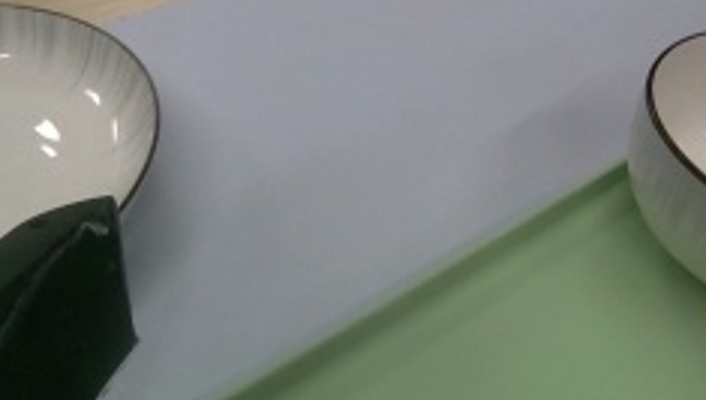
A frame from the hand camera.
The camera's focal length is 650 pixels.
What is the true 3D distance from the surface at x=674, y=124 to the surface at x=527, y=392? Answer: The surface at x=674, y=124 and the surface at x=527, y=392 are 12.9 cm apart.
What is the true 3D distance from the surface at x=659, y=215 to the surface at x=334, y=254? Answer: The surface at x=659, y=215 and the surface at x=334, y=254 are 11.4 cm apart.
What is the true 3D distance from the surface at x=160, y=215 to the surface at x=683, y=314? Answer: The surface at x=160, y=215 and the surface at x=683, y=314 are 19.8 cm apart.
